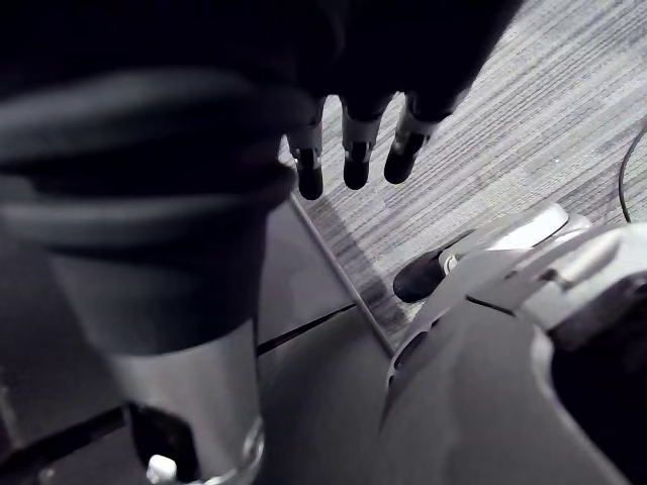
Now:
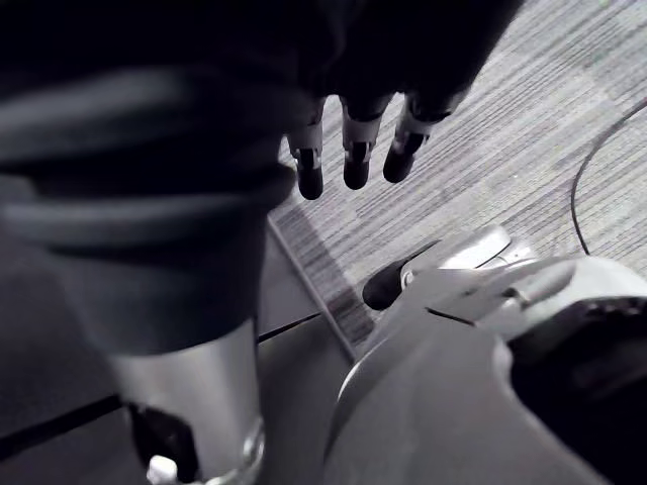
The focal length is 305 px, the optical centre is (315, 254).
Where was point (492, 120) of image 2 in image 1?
[531, 102]
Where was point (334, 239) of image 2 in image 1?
[362, 231]
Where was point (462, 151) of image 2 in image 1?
[498, 135]
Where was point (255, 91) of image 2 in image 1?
on the gripper
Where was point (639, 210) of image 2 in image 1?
out of view
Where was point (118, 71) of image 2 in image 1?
on the gripper
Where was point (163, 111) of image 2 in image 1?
on the gripper
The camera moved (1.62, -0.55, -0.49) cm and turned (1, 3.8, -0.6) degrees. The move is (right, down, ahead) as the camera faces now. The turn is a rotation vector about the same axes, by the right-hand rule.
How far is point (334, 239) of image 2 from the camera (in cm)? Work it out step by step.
In image 1: (362, 231)
Lens distortion: small
Corrected for the turn = (362, 231) rotated by (-1, -3.8, 0.6) degrees = (342, 237)
Shift in x = 342 - 334 = 8 px, too small to triangulate
Depth by eye ≈ 64.5 cm
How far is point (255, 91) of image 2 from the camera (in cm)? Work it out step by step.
In image 1: it moves with the camera, so can't triangulate
Depth by eye ≈ 4.5 cm
